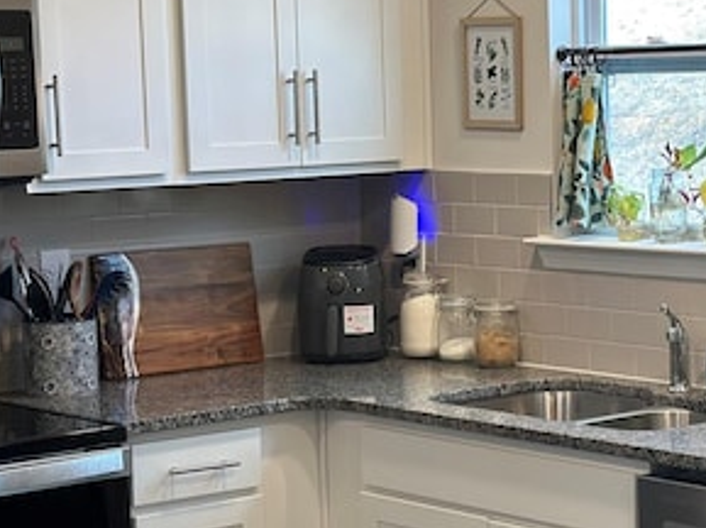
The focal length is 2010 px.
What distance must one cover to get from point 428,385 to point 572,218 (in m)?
0.53

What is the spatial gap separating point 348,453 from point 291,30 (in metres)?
1.03

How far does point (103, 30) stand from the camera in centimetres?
445

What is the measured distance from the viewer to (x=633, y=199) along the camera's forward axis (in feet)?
14.9

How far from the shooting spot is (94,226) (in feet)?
15.8

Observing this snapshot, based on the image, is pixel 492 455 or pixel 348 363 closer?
pixel 492 455

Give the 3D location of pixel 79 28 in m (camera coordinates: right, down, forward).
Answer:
(-0.59, -0.51, 4.41)

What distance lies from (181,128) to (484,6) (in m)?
0.79

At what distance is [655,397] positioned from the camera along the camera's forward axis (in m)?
4.32

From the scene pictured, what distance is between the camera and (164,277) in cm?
489

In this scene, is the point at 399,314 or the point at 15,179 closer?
the point at 15,179

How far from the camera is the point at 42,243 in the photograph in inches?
185

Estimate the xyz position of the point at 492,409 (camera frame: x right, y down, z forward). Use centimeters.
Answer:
(31, 32, 442)

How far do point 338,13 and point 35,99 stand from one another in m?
0.89

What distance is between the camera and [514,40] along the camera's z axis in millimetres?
4722

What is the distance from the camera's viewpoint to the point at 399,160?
16.3ft

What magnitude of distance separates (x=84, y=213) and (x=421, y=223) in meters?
0.83

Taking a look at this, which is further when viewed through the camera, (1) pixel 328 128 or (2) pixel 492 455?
(1) pixel 328 128

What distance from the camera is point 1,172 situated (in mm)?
4187

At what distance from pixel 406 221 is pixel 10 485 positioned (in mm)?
1408

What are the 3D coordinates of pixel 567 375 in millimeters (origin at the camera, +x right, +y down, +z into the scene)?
(494, 256, 4596)
